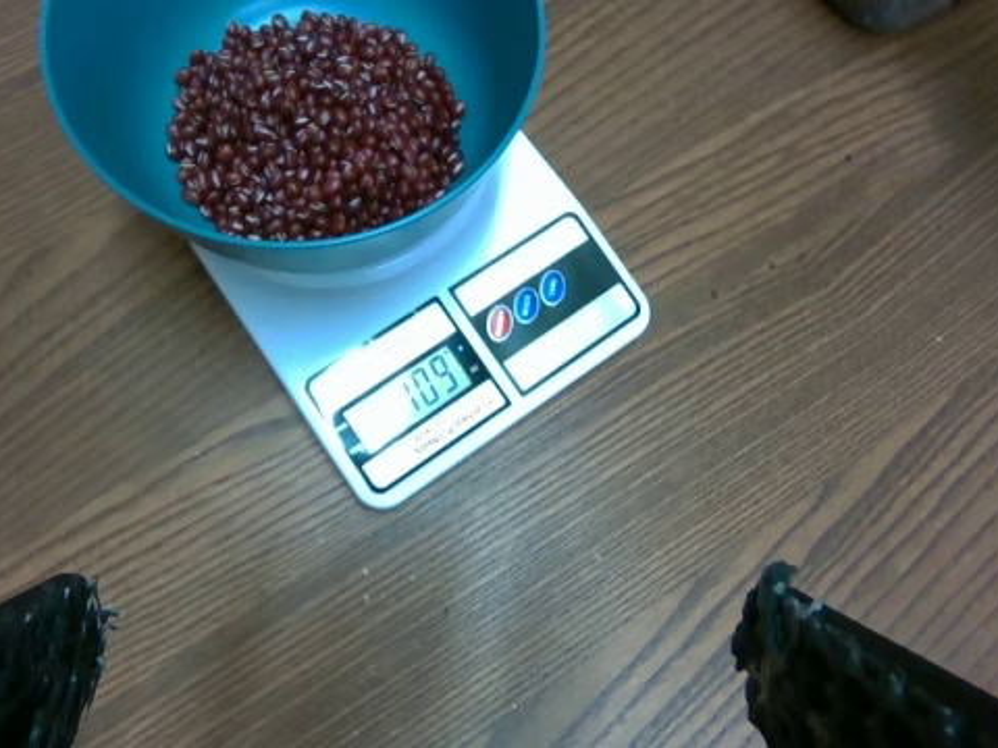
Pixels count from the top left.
Input: how much further forward from the gripper tips to the display
Round it.
Output: The along-axis distance from the fingertips to the display works out to 18 cm.
Input: how much further forward from the gripper tips to the blue bowl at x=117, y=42
Round it.
Output: The along-axis distance from the fingertips to the blue bowl works out to 21 cm.
Input: how much further forward from the gripper tips to the white scale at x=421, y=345
Round it.
Output: The along-axis distance from the fingertips to the white scale works out to 19 cm.
Input: In the gripper's frame of reference, is the blue bowl up or down from the jaws' axis, and how much? Round it.
Output: In the tool frame, the blue bowl's up/down displacement from the approach line is 7 cm up.
Input: Relative to the hand, does the blue bowl fall on the left or right?
Output: The side of the gripper that the blue bowl is on is the left.
